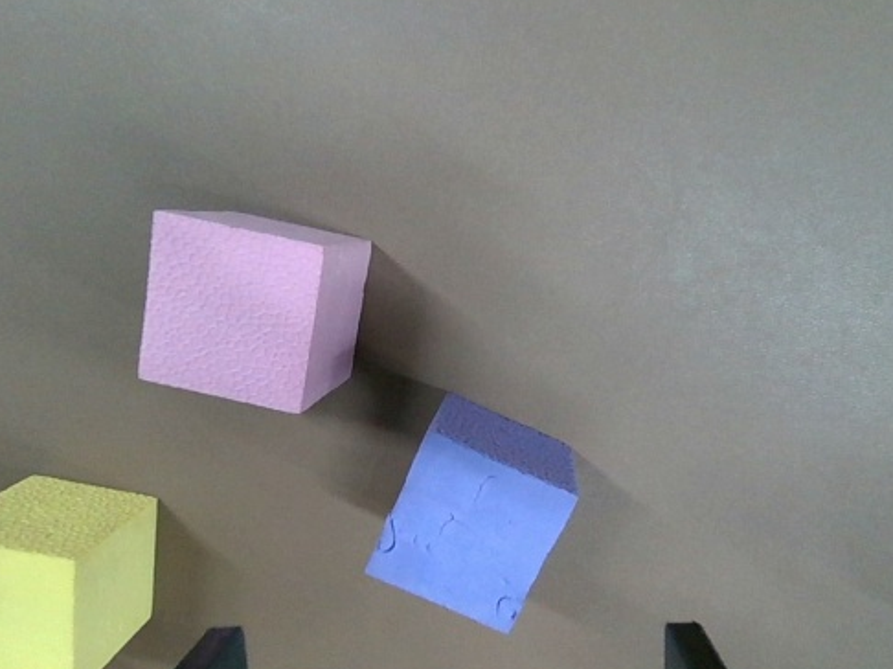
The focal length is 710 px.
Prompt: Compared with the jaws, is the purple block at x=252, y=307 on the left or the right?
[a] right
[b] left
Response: b

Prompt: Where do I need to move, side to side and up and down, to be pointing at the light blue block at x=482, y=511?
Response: Right by 4 millimeters, up by 0 millimeters

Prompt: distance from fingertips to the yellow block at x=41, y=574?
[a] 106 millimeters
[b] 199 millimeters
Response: b

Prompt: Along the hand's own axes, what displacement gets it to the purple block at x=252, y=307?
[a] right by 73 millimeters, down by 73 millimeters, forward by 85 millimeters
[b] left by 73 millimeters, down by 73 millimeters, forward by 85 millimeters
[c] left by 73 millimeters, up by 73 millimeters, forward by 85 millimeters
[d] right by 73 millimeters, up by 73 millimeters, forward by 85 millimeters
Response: c

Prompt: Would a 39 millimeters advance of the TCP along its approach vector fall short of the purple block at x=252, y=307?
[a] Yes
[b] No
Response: a

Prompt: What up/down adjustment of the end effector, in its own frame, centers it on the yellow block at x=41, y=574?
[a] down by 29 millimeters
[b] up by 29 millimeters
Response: a

